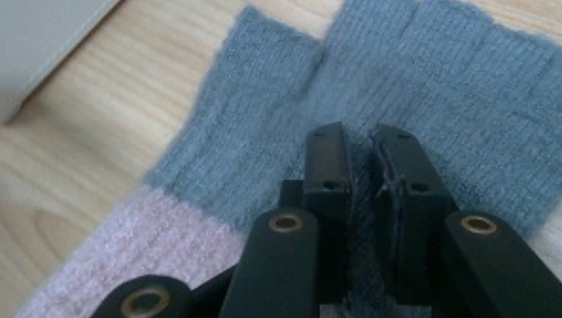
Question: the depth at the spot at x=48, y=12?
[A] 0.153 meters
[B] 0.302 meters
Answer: A

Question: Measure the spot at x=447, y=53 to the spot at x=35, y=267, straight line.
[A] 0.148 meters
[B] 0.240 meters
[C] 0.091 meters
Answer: A

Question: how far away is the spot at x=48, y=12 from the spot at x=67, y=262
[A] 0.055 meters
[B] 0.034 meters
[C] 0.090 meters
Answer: C

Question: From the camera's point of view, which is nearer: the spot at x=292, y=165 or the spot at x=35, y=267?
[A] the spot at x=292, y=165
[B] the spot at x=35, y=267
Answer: A

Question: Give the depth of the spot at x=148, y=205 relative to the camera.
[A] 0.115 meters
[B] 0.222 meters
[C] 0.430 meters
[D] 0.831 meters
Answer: A

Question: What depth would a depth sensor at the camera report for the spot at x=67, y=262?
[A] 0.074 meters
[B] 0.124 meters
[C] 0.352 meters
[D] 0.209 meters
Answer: B

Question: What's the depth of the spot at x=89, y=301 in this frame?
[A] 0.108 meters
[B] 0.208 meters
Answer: A

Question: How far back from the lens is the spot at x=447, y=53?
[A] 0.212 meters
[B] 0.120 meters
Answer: B

